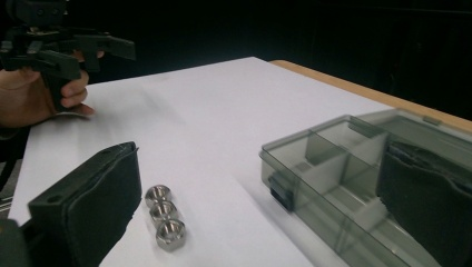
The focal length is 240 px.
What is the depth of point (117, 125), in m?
0.343
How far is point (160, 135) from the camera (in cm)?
32.2
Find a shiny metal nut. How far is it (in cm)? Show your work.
Location: (170, 230)
Opposite edges: (170, 219), (170, 250)
Apparent size = 250 - 219 = 31 px
Actual size ≈ 2.3 cm
Depth = focal length · actual size / apparent size = 240 · 2.3 / 31 = 17.8 cm
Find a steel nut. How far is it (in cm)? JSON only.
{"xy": [163, 211], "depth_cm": 20.5}
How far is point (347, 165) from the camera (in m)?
0.224
